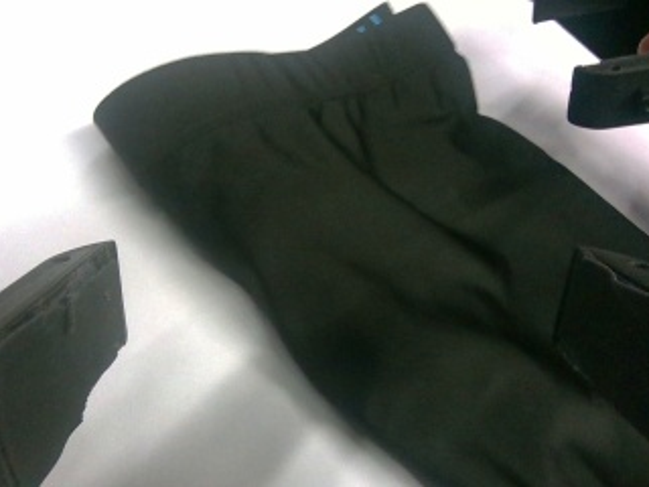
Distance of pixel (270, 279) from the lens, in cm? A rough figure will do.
Approximately 13 cm

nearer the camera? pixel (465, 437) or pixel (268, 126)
Pixel (465, 437)

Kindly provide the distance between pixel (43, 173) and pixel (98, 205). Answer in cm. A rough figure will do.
Approximately 2 cm

